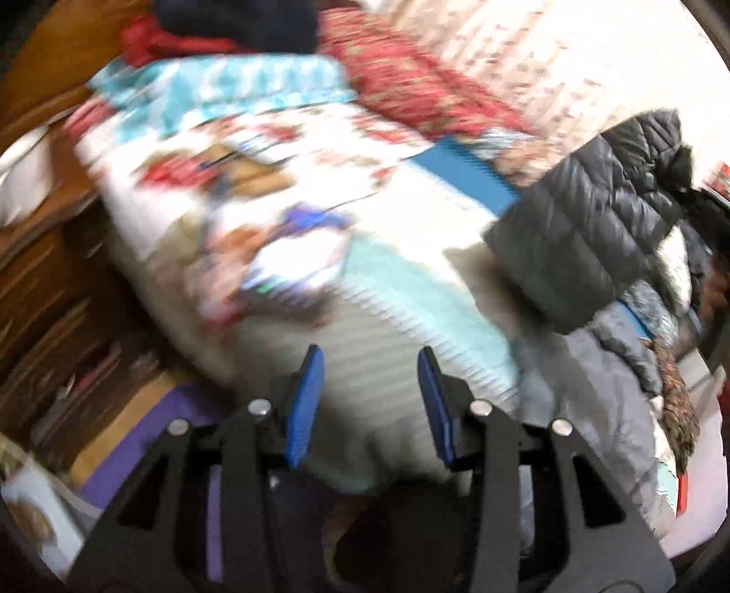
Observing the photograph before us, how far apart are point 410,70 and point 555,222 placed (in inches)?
32.10

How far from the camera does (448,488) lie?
18.8cm

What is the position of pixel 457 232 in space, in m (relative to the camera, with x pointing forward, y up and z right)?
(0.417, 0.088, 0.137)

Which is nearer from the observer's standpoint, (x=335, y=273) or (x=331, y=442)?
(x=331, y=442)

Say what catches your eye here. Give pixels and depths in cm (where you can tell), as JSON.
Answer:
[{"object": "pale quilted bed", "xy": [387, 328], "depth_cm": 23.4}, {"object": "turquoise folded blanket", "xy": [236, 85], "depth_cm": 38.5}, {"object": "purple mat", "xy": [151, 432]}, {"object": "dark wooden nightstand", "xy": [54, 282]}, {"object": "grey puffer jacket", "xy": [611, 411]}, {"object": "blue sheet", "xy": [465, 178], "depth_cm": 66.3}]

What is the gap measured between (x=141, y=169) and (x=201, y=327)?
22.3 cm

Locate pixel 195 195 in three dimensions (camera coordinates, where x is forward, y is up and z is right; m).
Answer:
(0.253, 0.102, -0.189)

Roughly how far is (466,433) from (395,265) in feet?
0.793

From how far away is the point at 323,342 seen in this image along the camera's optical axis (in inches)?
8.17

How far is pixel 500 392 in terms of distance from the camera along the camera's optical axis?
244mm

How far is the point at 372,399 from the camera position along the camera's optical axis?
194 mm

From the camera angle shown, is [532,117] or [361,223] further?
[532,117]

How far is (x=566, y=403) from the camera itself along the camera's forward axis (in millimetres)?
248

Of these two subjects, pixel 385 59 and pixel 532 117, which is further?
pixel 532 117

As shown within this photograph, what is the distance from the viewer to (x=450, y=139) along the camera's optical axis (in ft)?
2.364

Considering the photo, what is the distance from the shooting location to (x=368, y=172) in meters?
0.452

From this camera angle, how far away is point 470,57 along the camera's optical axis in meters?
0.951

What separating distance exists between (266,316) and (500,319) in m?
0.269
